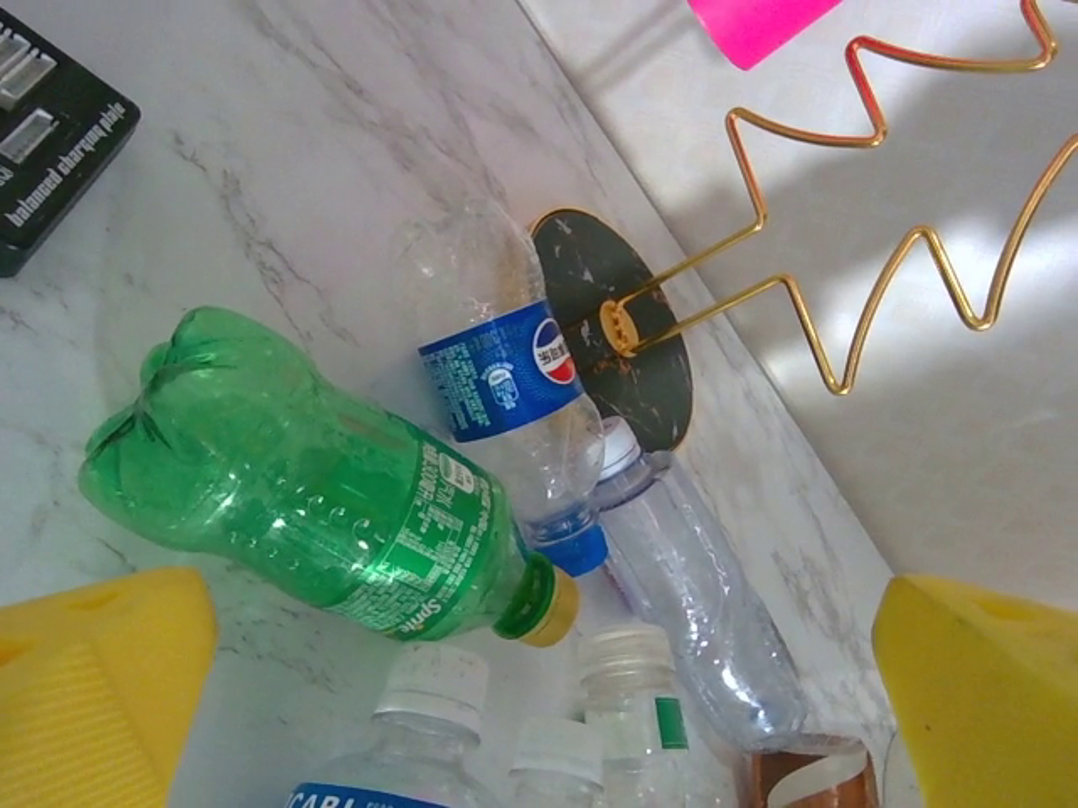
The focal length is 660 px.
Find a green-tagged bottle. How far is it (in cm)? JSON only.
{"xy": [241, 458], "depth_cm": 15.6}
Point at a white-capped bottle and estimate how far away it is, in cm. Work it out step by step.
Location: (560, 753)
Edge pixels: (516, 762), (602, 762)
Apparent size = 602 - 516 = 86 px
Actual size ~ 3.0 cm
Depth = focal length * actual size / apparent size = 660 * 3.0 / 86 = 23.0 cm
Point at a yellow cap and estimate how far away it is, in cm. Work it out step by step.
Location: (563, 610)
Edge pixels: (538, 647), (572, 580)
Apparent size = sqrt((572 - 538)**2 + (647 - 580)**2) = 75 px
Actual size ~ 2.7 cm
Depth = focal length * actual size / apparent size = 660 * 2.7 / 75 = 23.8 cm
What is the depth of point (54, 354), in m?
0.182
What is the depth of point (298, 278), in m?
0.252
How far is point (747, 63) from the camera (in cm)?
28.1
